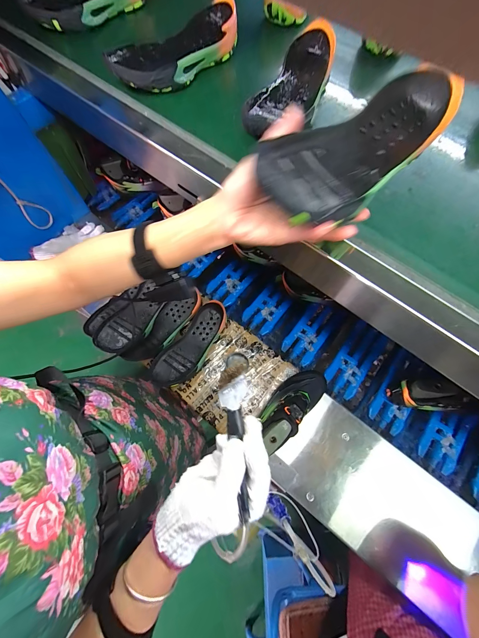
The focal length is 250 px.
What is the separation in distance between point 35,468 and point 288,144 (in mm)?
356

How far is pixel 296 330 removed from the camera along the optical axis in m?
0.728

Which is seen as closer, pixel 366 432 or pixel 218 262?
pixel 366 432

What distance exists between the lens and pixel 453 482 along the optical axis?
796 mm

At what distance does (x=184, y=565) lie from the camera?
0.840ft

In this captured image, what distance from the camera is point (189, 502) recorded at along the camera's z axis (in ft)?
0.872

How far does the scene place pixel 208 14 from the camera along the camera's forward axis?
0.447 meters

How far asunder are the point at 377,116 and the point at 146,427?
0.538m

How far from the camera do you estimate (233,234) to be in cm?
28.9

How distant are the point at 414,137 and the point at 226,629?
5.584 feet

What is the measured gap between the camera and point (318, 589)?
707mm

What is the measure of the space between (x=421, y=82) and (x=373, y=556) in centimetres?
83.0

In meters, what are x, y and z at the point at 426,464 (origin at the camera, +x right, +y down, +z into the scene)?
(0.465, 0.363, 0.628)

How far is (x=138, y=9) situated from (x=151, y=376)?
0.779m

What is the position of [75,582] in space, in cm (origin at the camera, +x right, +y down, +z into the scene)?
(-12.6, 20.2, 19.3)

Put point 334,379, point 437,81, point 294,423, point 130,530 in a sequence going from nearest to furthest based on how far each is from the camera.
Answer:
point 437,81 < point 130,530 < point 294,423 < point 334,379

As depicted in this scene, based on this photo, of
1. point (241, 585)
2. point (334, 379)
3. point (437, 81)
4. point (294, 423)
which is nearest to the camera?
point (437, 81)

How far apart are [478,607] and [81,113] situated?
1.072 metres

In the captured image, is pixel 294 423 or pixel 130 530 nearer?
pixel 130 530

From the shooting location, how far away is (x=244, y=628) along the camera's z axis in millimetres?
1022

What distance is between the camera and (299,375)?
619 millimetres

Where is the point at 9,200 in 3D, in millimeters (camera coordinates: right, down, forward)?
(-565, -290, 618)
